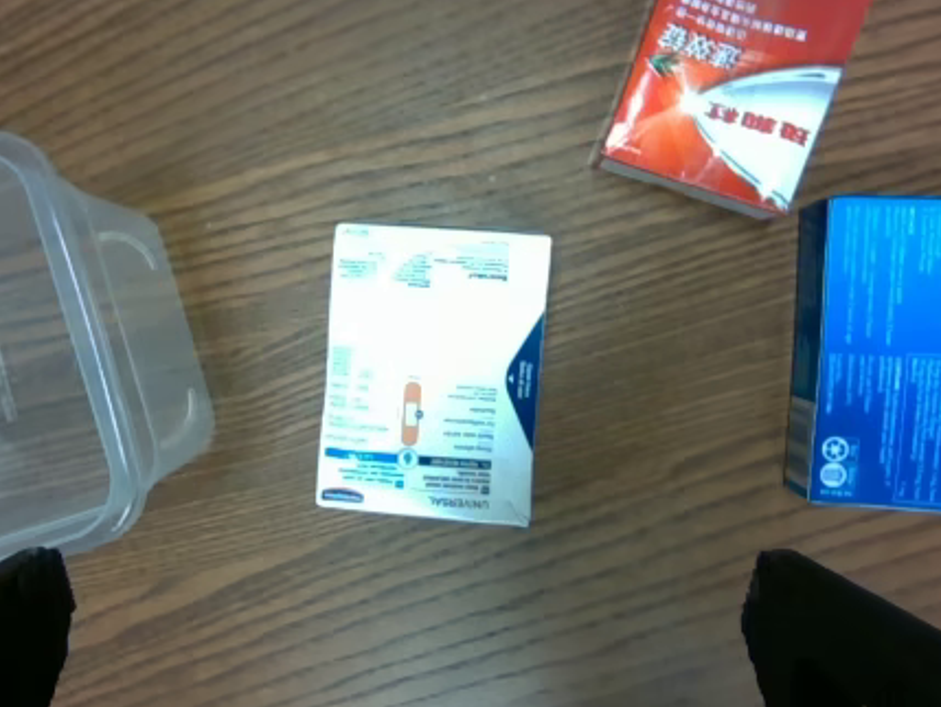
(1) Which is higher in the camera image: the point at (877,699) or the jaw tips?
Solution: the jaw tips
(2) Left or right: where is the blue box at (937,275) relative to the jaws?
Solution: right
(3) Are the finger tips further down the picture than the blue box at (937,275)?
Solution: yes
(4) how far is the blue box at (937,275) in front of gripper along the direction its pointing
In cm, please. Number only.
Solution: 16.4
